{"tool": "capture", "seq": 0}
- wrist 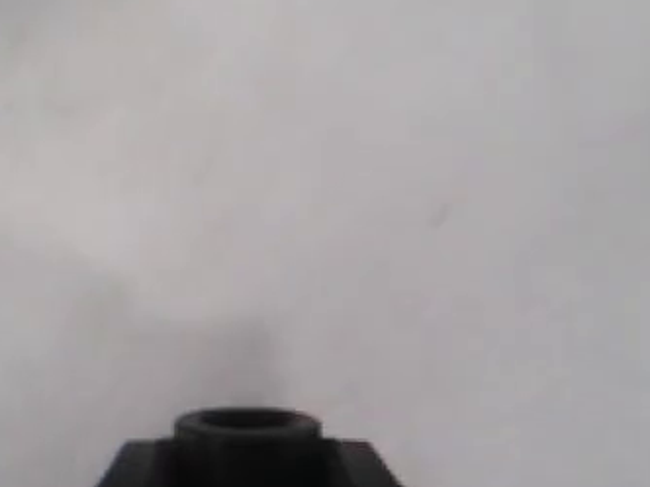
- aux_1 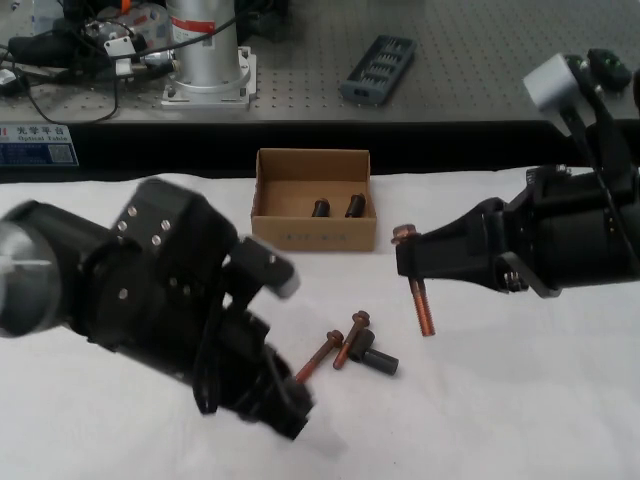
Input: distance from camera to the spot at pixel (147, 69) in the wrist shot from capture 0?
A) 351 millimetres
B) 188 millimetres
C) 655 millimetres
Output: B
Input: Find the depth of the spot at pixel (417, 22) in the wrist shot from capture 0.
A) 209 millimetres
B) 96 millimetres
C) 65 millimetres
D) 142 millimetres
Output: A
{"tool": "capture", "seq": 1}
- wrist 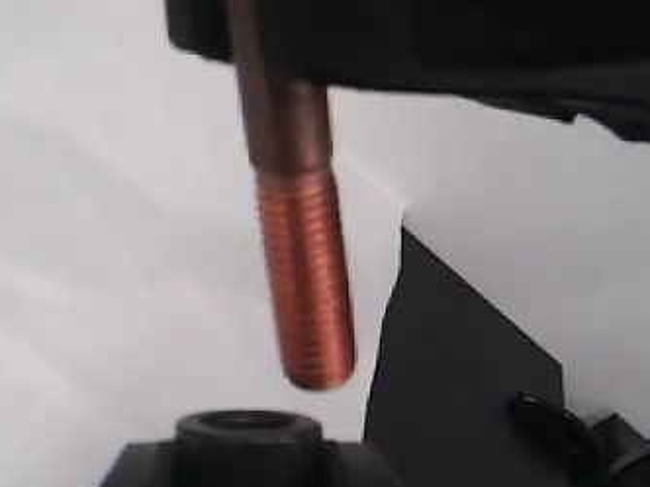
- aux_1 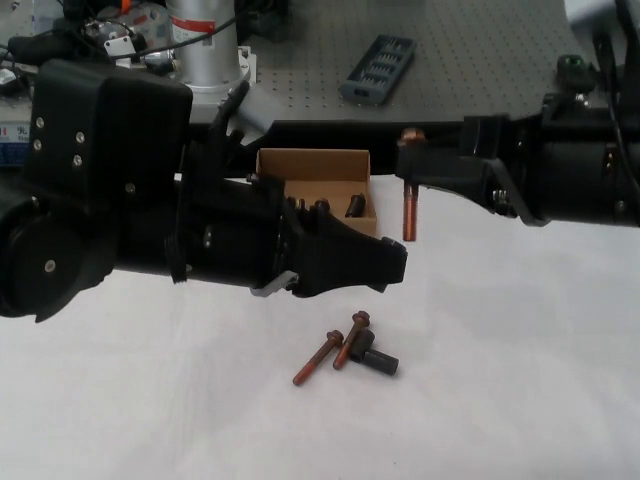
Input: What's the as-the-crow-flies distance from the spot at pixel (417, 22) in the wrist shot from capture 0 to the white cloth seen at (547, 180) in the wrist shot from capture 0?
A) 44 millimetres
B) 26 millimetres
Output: A
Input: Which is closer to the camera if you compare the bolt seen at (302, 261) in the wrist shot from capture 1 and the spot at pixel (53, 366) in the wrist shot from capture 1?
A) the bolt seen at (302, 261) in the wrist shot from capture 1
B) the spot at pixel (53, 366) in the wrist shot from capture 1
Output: A
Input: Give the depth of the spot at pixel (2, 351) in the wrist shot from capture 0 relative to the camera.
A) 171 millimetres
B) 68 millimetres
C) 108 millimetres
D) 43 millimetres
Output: A
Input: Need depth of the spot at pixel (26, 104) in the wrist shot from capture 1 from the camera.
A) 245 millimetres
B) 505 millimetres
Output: B
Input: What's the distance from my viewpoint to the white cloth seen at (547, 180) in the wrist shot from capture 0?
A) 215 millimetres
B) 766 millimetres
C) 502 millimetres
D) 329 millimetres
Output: A
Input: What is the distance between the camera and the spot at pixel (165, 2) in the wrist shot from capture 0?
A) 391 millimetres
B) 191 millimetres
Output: B
